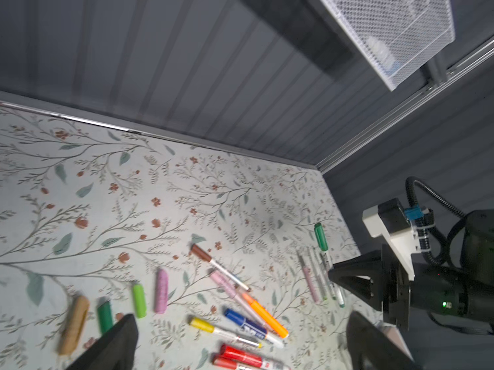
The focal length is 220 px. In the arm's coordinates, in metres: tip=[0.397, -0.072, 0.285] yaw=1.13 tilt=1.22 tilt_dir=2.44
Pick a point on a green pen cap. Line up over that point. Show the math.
Green pen cap: pixel (138, 289)
Spot straight below the gripper: (109, 367)
Gap right in the image ≈ 0.008 m
Gap up in the image ≈ 0.084 m
Image right, in the arm's axes = (cos(yaw), sin(yaw)) = (cos(1.13), sin(1.13)) = (0.427, 0.904)
Image up, in the arm's axes = (-sin(yaw), cos(yaw)) = (-0.904, 0.427)
Move = gap right * image right + gap up * image up = 0.008 * (0.427, 0.904) + 0.084 * (-0.904, 0.427) = (-0.073, 0.043) m
Target = tip + move = (0.397, -0.072) + (-0.073, 0.043) = (0.324, -0.029) m
Distance to move = sqrt((-0.073)^2 + 0.043^2) = 0.085 m
Lined up before moving (within 0.02 m)? 0.085 >= 0.02, so no
